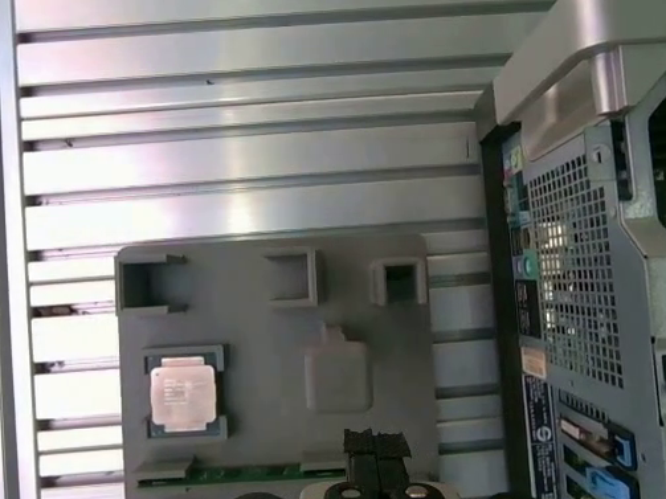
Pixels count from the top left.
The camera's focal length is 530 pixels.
distance from camera to the long green memory stick located at (250, 474)? Round it. Tell me briefly.
Answer:
Approximately 14 inches.
Judging from the image, how far is the spot at (228, 331) from the long green memory stick located at (250, 474)? Round it. Tell me briefly.
Answer:
About 4 inches apart.
Does the camera see the spot at (576, 404) at a greater distance than the spot at (474, 365)? (yes/no)
Answer:
no
Camera-to-spot at (285, 258) range? Round it. Tell me briefly.
Answer:
Maybe 15 inches.
Which lies at the greater depth: the spot at (56, 253) or the spot at (317, 367)? Tell me briefly.
Answer:
My answer is the spot at (56, 253).
Quick one: depth of the spot at (228, 331)? Round it. Tell me briefly.
Answer:
Looks like 14 inches.
